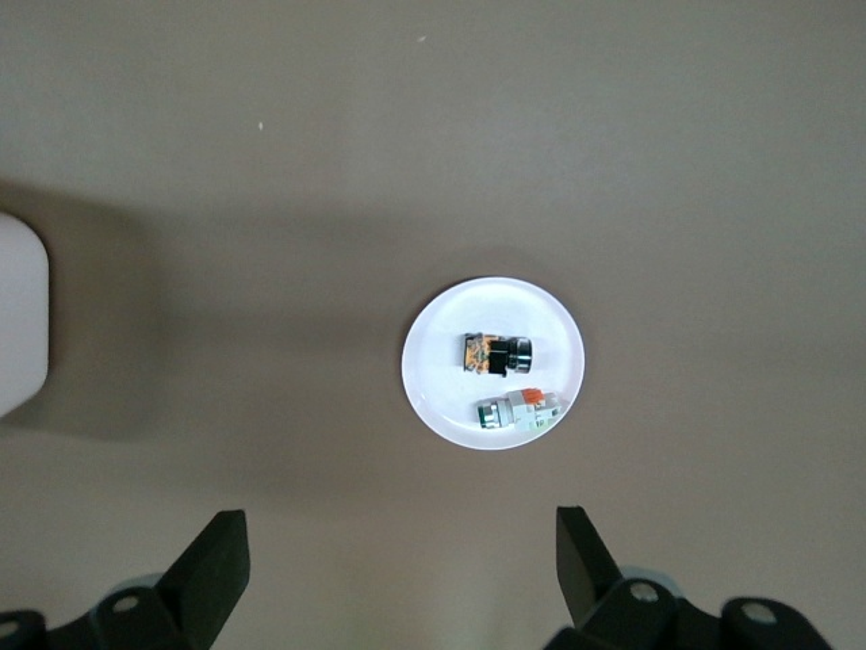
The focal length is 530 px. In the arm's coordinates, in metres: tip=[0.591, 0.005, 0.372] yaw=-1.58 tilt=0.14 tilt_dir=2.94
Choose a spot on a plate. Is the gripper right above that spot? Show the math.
Plate: at (491, 305)
Spot straight below the gripper: (431, 293)
Offset right in the image ≈ 0.060 m
Offset up in the image ≈ -0.010 m
Image right, in the arm's axes = (cos(yaw), sin(yaw)) = (cos(-1.58), sin(-1.58)) = (-0.009, -1.000)
Image up, in the arm's axes = (-sin(yaw), cos(yaw)) = (1.000, -0.009)
Move = offset right × image right + offset up × image up = 0.060 × (-0.009, -1.000) + (-0.010) × (1.000, -0.009) = (-0.011, -0.060) m
Goal = tip + move = (0.591, 0.005) + (-0.011, -0.060) = (0.580, -0.055) m
Distance to move = √((-0.011)² + (-0.060)²) = 0.061 m
Lined up (within 0.02 m)? 0.061 ≥ 0.02, so no
